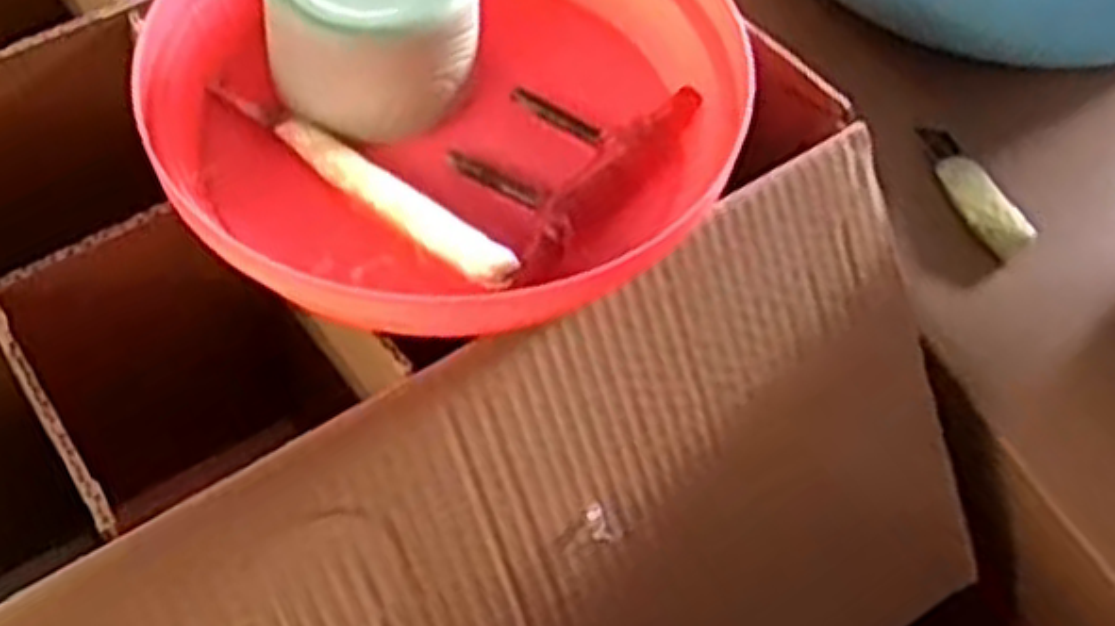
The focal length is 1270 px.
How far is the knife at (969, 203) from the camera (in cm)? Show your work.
Edge pixels: (915, 129), (1022, 250)
Real size parallel to the image plane ≈ 8.7 cm
Size in the image = sqrt((1022 - 915)^2 + (250 - 129)^2) = 162 px
Depth = focal length * real size / size in the image = 1270 * 8.7 / 162 = 68.2 cm
